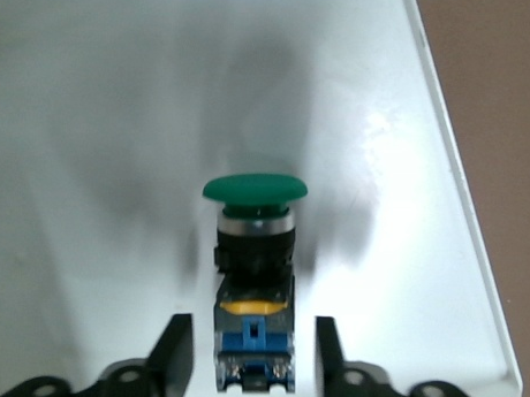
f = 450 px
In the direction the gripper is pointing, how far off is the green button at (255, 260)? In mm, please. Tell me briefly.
20 mm forward.
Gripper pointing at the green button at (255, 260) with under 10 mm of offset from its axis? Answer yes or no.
No
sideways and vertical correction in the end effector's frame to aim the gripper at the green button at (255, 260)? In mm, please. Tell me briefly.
You'd move 1 mm left and 25 mm up.
